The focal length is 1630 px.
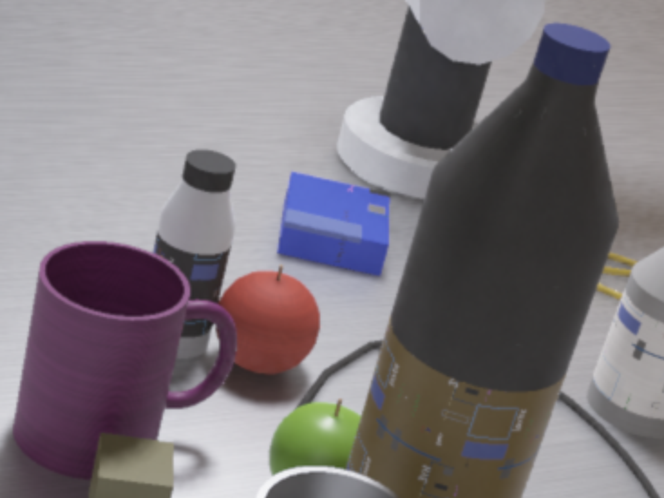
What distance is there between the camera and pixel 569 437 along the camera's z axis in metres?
1.016

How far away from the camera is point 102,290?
89.9cm

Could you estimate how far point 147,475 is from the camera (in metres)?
0.818

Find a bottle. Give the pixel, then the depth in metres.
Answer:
(489, 328), 0.724 metres

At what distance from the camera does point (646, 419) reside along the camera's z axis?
1031 millimetres

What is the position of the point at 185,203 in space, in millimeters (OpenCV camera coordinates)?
(-86, -26, 952)

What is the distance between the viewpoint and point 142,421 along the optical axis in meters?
0.862

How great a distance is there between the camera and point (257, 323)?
3.160ft

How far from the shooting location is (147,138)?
1255 mm

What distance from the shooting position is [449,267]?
72.3 cm
